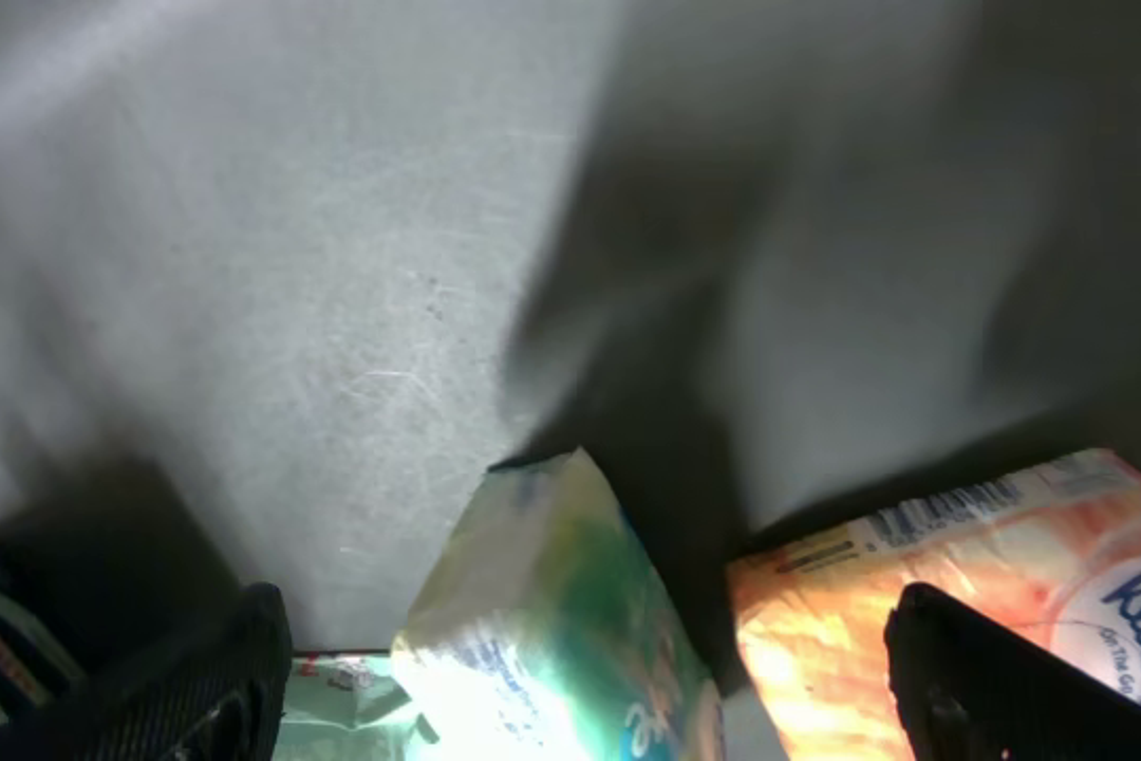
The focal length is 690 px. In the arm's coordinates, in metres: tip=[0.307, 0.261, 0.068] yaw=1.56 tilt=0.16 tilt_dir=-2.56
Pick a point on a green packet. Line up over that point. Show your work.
Green packet: pixel (550, 669)
Going straight down, the gripper lands at: (581, 584)
Error right in the picture ≈ -0.004 m
Error up in the picture ≈ -0.006 m
Picture right, in the arm's axes = (cos(yaw), sin(yaw)) = (cos(1.56), sin(1.56)) = (0.011, 1.000)
Picture up, in the arm's axes = (-sin(yaw), cos(yaw)) = (-1.000, 0.011)
Move = error right × picture right + error up × picture up = -0.004 × (0.011, 1.000) + (-0.006) × (-1.000, 0.011) = (0.006, -0.004) m
Target = tip + move = (0.307, 0.261) + (0.006, -0.004) = (0.313, 0.257) m
Length of the move = √(0.006² + (-0.004)²) = 0.007 m
Lined up already (within 0.02 m)? 0.007 < 0.02, so yes
